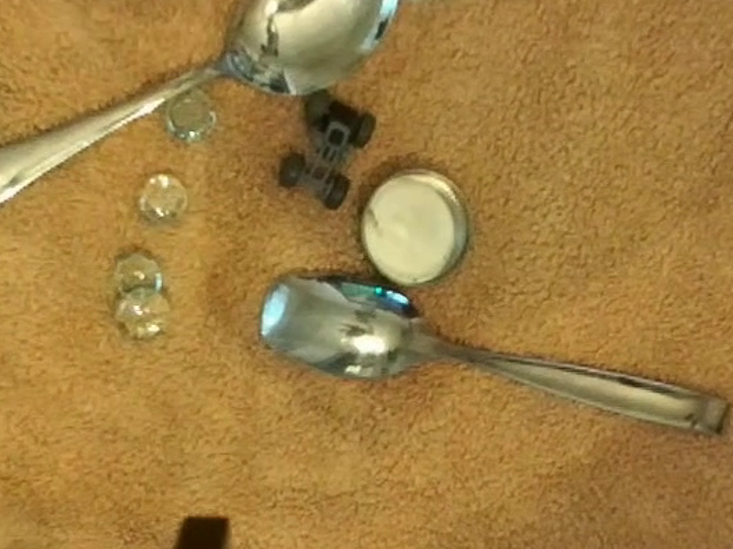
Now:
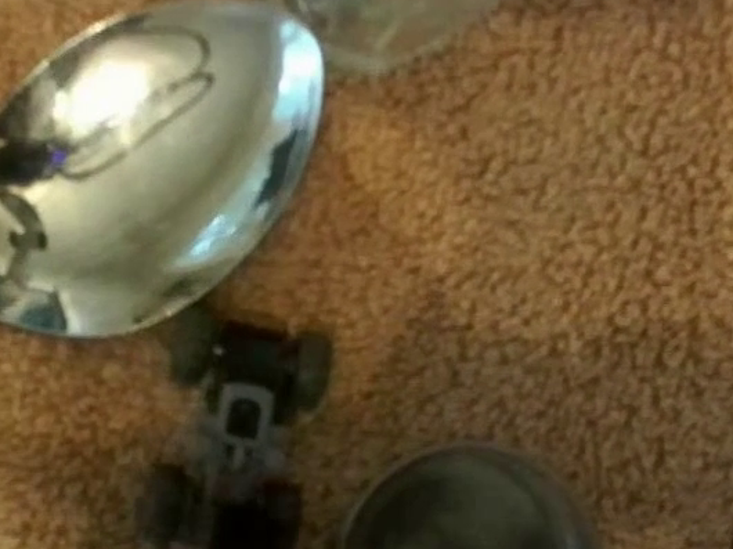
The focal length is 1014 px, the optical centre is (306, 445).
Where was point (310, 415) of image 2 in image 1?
[360, 150]
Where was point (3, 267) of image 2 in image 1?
[256, 57]
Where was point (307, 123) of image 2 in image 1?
[389, 18]
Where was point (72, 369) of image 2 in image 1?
[265, 107]
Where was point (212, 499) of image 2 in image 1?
[318, 173]
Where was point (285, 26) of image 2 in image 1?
out of view
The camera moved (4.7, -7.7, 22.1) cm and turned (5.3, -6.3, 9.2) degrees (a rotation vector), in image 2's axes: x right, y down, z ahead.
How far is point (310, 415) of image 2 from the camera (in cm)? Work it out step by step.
Same point in image 1: (360, 150)
Lens distortion: small
With the camera's turn undone = (360, 150) rotated by (-5.3, 6.3, -9.2) degrees = (430, 233)
Parallax in y = 233 - 415 = -182 px
Pixels from centre = 233 - 445 = -212 px
Depth = (focal length × move down - pixels from centre × move ahead) / parallax = (1014 × (-7.7) - (-212) × 22.1) / (-182) = (-7807.8 - (-4685.2)) / (-182) = -3122.6 / (-182) = 17.2 cm
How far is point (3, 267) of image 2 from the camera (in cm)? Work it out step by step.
Same point in image 1: (256, 57)
Lens distortion: small
With the camera's turn undone = (256, 57) rotated by (-5.3, 6.3, -9.2) degrees = (315, 165)
Parallax in x = 315 - 3 = 312 px
Pixels from centre = 315 - 306 = 9 px
Depth = (focal length × move right - pixels from centre × move ahead) / parallax = (1014 × 4.7 - 9 × 22.1) / 312 = (4765.8 - 198.9) / 312 = 4566.9 / 312 = 14.6 cm
